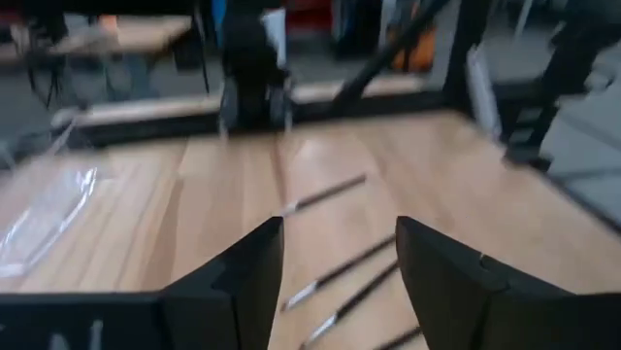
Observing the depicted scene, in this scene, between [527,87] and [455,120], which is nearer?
[455,120]

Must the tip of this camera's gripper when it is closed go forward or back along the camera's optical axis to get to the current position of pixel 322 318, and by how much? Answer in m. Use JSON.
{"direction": "forward", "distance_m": 0.153}

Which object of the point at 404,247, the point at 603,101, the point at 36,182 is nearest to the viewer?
the point at 404,247

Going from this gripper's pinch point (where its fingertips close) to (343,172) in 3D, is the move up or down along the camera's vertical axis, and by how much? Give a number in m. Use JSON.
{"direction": "up", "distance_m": 0.026}

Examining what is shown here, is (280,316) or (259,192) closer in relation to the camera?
(280,316)

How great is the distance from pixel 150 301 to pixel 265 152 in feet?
1.50

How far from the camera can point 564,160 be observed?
1892 millimetres

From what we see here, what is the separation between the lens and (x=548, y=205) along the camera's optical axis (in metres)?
0.36

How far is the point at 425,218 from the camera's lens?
355 mm

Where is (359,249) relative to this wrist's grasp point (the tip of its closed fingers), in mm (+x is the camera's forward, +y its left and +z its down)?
(212, -37, 54)

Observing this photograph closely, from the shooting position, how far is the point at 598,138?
6.892 feet

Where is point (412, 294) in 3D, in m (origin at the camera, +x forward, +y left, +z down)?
(0.092, -0.029, 0.034)

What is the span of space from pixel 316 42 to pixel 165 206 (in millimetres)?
3656

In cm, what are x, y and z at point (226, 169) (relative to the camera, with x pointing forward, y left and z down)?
(45.0, 12.4, -1.2)

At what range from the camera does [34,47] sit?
141.7cm

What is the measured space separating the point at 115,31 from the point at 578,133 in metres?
2.99

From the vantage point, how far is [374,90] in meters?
0.63

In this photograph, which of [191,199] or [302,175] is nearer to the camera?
[191,199]

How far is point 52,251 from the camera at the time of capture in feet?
1.09

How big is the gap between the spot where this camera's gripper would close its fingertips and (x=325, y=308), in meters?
0.18

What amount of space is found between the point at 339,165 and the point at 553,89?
1.576 ft

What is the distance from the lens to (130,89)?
2.33 metres

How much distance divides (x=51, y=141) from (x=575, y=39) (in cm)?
92.3

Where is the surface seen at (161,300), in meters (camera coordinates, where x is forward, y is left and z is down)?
(0.036, 0.017, 0.014)

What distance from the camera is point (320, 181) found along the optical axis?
1.371ft

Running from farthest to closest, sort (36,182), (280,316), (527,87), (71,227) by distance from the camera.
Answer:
(527,87) > (36,182) > (71,227) > (280,316)

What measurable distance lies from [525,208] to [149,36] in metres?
1.81
